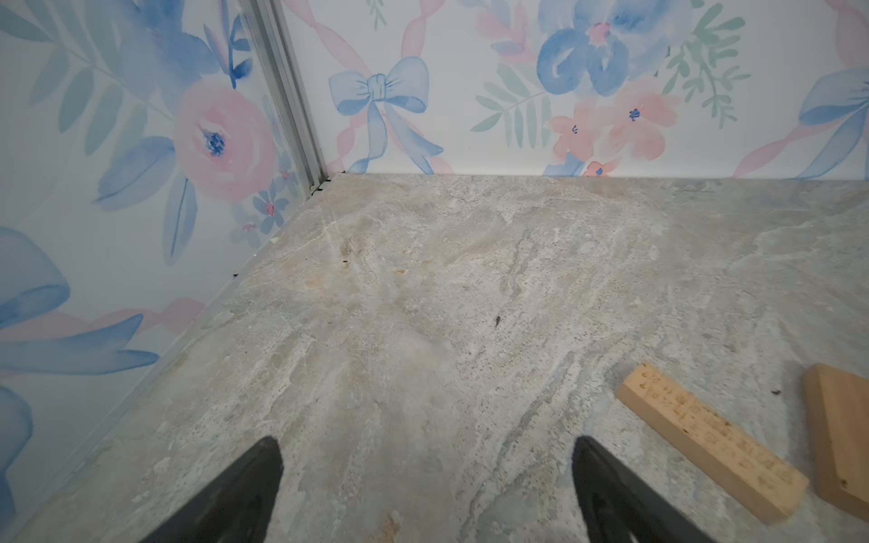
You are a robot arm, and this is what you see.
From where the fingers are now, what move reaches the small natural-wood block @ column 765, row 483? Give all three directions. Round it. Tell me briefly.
Go 6 inches right, 2 inches down and 1 inch forward.

